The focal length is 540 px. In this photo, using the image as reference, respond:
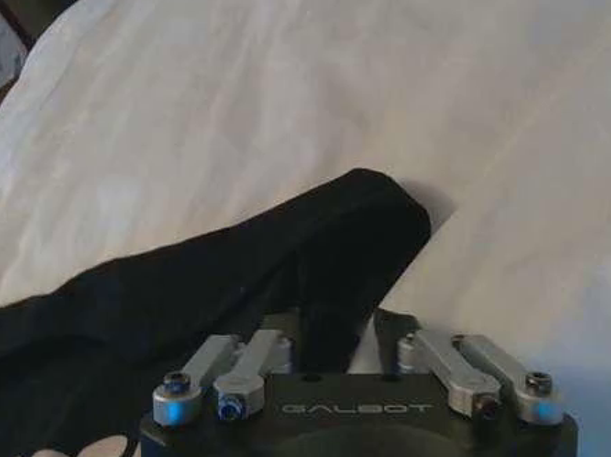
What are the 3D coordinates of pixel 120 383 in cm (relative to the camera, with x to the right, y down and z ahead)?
(-10.7, 9.0, 31.9)

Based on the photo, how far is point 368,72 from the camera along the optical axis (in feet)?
1.174

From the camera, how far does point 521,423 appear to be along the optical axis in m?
0.122

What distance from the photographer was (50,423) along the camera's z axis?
0.332 metres

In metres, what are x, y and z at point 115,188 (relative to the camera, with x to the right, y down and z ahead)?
(-0.162, -0.034, 0.461)

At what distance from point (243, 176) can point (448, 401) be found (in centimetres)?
26.2

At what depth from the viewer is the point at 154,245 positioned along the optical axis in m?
0.380

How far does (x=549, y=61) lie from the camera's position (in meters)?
0.273

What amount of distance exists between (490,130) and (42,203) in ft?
1.485

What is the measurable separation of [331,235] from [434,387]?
13.1cm

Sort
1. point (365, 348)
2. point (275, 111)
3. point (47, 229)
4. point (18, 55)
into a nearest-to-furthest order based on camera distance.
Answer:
point (365, 348) < point (275, 111) < point (47, 229) < point (18, 55)

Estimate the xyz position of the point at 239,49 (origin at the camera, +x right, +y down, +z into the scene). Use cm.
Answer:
(-6.1, -16.9, 50.0)

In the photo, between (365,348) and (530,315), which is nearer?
(530,315)

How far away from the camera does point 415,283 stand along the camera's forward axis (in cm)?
24.9

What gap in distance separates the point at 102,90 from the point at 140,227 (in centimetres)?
35.2

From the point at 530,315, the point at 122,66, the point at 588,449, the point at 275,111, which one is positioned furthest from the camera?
the point at 122,66

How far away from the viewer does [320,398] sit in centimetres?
13.2

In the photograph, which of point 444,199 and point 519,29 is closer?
point 444,199

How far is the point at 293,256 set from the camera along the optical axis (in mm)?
271

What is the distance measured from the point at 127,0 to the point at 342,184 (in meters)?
0.849

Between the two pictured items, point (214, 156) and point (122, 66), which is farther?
point (122, 66)

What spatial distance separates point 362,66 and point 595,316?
0.235 meters

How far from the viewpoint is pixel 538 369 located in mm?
187
